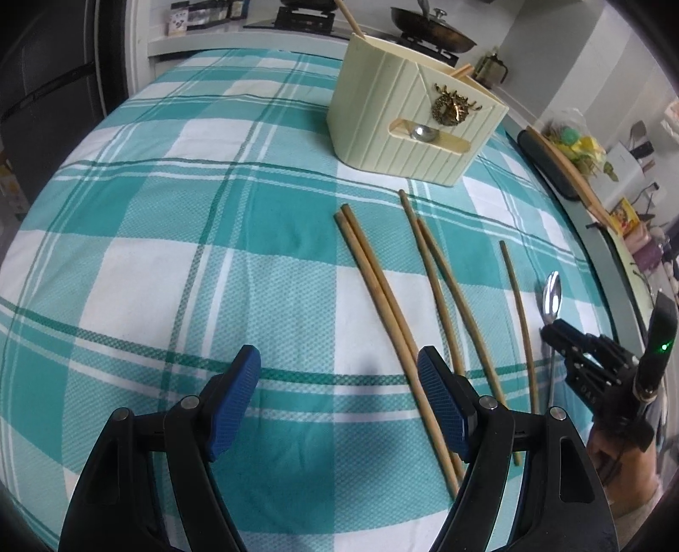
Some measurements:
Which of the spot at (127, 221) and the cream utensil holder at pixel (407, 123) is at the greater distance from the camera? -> the cream utensil holder at pixel (407, 123)
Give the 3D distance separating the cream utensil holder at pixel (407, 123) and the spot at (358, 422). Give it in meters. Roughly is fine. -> 0.23 m
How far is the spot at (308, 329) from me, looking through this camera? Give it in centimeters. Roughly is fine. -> 15 cm
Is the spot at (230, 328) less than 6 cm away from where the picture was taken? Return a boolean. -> false
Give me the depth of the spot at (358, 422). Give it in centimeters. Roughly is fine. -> 13 cm
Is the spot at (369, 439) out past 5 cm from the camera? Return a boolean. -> true
